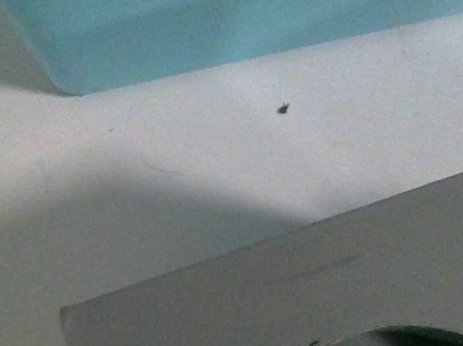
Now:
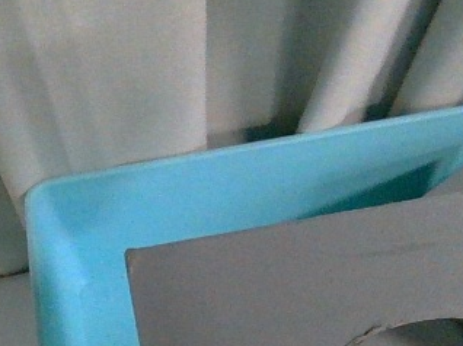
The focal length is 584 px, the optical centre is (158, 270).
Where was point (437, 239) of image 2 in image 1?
moved
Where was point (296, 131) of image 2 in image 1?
out of view
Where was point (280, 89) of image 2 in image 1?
out of view
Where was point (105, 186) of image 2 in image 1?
out of view
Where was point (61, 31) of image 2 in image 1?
out of view
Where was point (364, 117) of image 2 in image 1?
out of view
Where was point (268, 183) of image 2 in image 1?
out of view
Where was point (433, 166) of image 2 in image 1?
out of view
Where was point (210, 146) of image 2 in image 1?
out of view
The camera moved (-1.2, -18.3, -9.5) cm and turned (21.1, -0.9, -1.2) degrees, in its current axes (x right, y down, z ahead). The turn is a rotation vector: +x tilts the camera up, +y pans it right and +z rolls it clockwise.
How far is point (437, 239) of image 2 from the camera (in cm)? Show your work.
Match in image 1: it moved, so can't triangulate
Estimated depth ≈ 9.3 cm
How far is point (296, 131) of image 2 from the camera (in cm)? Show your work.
Match in image 1: out of view, so can't triangulate
Estimated depth ≈ 33.2 cm
